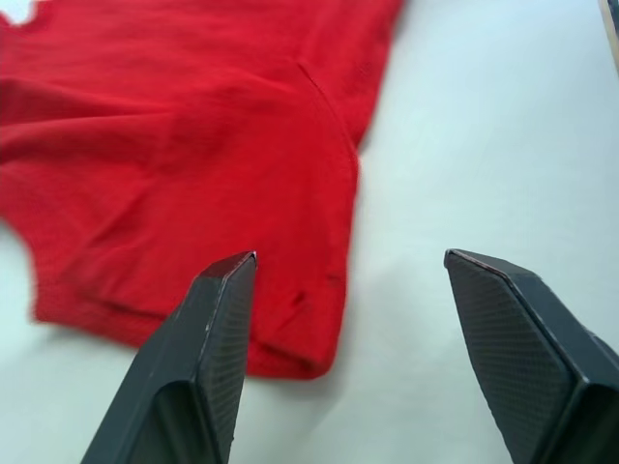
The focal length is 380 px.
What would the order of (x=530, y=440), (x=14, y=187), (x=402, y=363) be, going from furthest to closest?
(x=14, y=187), (x=402, y=363), (x=530, y=440)

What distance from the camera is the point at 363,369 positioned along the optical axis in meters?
0.111

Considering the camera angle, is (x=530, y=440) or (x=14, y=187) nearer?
(x=530, y=440)

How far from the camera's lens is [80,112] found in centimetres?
16.9

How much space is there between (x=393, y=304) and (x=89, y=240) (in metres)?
0.109

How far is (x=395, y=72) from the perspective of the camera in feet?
0.633

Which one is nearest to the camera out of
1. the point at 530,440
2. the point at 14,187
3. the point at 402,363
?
the point at 530,440

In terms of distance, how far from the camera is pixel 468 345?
8.7 centimetres

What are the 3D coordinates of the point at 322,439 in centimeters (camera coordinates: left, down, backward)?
(-0.3, 5.7, -10.4)

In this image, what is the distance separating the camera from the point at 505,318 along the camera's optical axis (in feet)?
0.230

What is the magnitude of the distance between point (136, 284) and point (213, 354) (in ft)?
0.252

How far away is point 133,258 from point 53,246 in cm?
3.4

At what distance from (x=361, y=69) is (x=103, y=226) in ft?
0.455

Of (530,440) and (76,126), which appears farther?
(76,126)

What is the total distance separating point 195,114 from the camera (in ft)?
0.514

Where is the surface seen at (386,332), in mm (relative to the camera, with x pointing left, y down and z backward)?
(-23, 30, -115)

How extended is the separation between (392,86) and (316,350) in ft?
0.453

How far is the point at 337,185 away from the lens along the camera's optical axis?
0.497ft

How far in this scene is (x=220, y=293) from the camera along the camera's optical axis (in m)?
0.069

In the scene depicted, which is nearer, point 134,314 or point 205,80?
point 134,314

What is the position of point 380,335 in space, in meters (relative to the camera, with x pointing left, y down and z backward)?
(-0.021, 0.032, -0.115)

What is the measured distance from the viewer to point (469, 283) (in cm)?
8.6

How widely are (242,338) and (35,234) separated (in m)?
0.115
